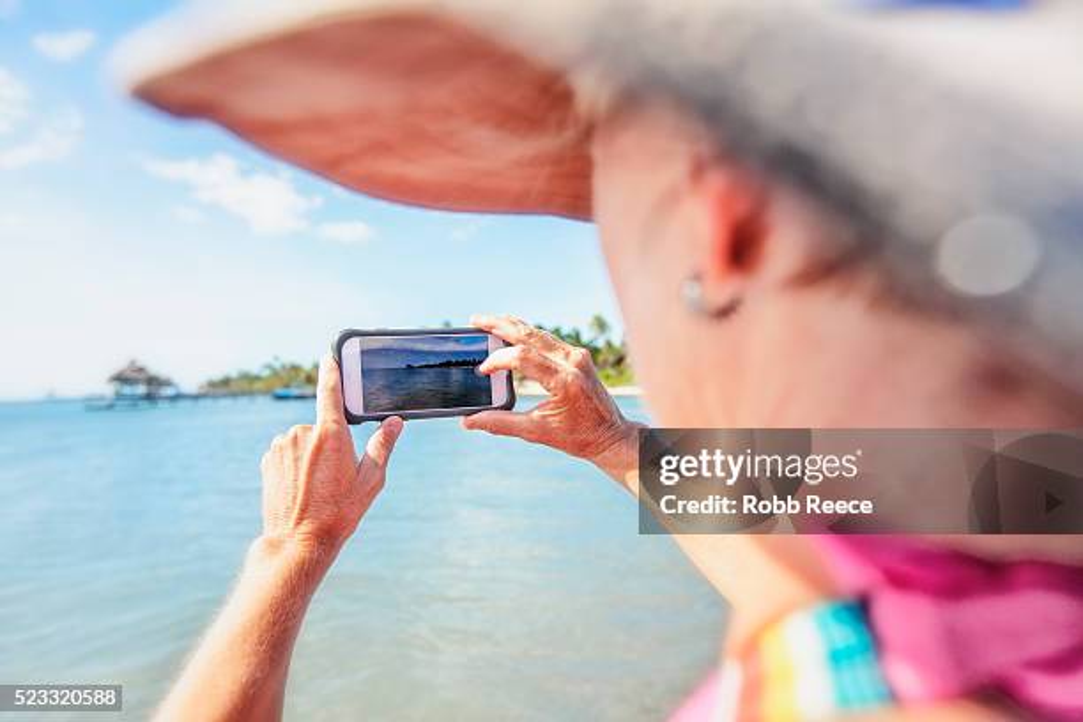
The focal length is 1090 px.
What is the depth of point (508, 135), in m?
0.51
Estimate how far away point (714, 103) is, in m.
0.46
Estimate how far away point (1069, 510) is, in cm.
53.8
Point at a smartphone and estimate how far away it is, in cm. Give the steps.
Location: (418, 374)
Endpoints: (340, 370), (510, 376)
Size in the image = √((510 - 340)² + (376 - 370)²) = 170 px
True size ≈ 14.2 cm
Distance = focal length × true size / size in the image = 1090 × 14.2 / 170 = 91.0 cm
